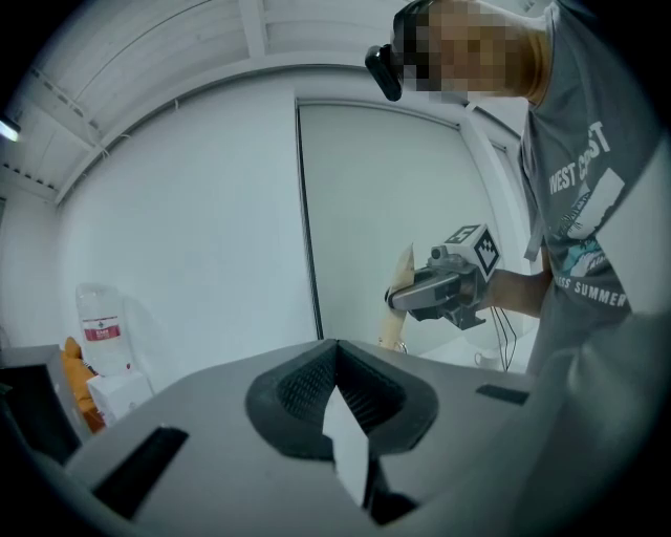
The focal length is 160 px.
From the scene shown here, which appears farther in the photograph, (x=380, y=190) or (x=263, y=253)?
(x=380, y=190)

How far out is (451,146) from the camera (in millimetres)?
960

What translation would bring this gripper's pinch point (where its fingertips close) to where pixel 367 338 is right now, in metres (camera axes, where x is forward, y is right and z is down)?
(0.635, 0.150, 0.301)

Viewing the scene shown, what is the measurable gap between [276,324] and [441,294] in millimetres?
561

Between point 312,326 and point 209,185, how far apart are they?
0.806m

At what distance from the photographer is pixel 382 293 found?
0.773 metres

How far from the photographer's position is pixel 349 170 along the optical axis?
0.823 m

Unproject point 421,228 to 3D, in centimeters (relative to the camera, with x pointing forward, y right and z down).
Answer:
(83.6, 49.8, -22.9)

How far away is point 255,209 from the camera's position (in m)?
0.597

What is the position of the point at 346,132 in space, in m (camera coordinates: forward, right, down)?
(0.853, 0.070, -0.889)

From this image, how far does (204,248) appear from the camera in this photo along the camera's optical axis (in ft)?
1.840

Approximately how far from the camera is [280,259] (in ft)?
1.933

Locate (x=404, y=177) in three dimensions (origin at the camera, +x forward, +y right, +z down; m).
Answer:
(0.858, 0.422, -0.557)

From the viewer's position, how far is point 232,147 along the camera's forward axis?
610mm

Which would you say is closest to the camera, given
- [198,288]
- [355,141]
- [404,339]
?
[198,288]

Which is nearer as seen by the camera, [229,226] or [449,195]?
[229,226]

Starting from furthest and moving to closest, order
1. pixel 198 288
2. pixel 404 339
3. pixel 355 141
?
pixel 355 141 → pixel 404 339 → pixel 198 288

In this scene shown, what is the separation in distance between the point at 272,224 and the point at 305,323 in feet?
1.346

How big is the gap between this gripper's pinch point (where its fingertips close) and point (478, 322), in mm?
258

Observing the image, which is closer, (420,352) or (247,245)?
(247,245)

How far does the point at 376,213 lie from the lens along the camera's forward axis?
81.2 cm

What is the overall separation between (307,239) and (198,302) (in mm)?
572

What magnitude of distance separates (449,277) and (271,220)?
24.34 inches

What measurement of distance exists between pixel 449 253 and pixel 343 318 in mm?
600

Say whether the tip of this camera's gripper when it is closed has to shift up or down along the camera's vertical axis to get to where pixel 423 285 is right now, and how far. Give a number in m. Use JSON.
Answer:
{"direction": "up", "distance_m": 0.028}

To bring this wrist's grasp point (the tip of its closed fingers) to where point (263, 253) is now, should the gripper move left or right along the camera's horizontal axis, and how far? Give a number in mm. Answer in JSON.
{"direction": "left", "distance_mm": 290}

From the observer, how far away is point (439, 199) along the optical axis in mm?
874
